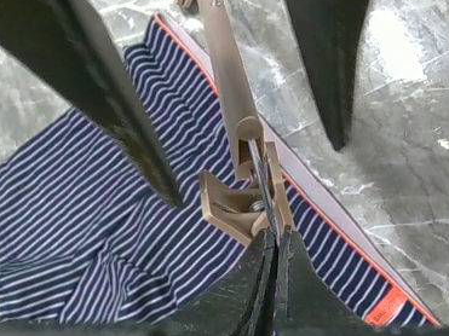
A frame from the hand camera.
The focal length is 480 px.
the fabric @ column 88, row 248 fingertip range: 0.237m
